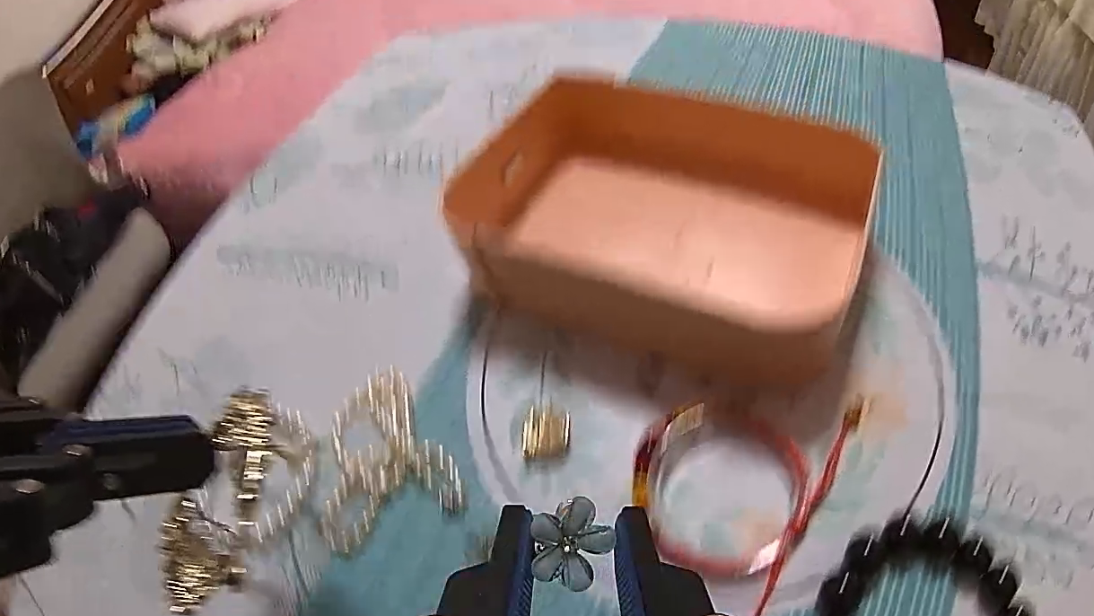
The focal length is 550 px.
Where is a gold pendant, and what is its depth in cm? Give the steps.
Position in the image: (546, 437)
Edge pixels: (545, 402), (545, 462)
Span in the image = 462 - 402 = 60 px
Actual span ≈ 2.3 cm
Distance = focal length × actual span / span in the image = 550 × 2.3 / 60 = 21.1 cm
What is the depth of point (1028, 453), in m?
0.17
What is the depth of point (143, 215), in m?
0.90
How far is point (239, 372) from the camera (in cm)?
23.4
